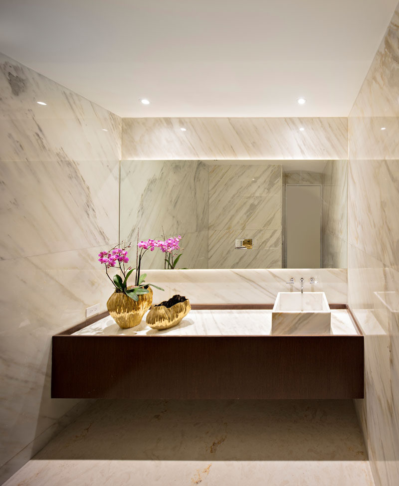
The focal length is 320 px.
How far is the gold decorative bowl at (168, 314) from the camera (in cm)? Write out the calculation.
Opposite edges: (146, 323), (190, 303)
Actual size: about 33.4 cm
Size in the image = sqrt((190 - 146)^2 + (323 - 303)^2) = 48 px
Depth = focal length * actual size / size in the image = 320 * 33.4 / 48 = 222.7 cm
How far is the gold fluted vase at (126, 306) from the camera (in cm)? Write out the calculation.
Opposite edges: (106, 304), (151, 304)
Actual size: about 31.6 cm
Size in the image = 151 - 106 = 45 px
Depth = focal length * actual size / size in the image = 320 * 31.6 / 45 = 224.7 cm
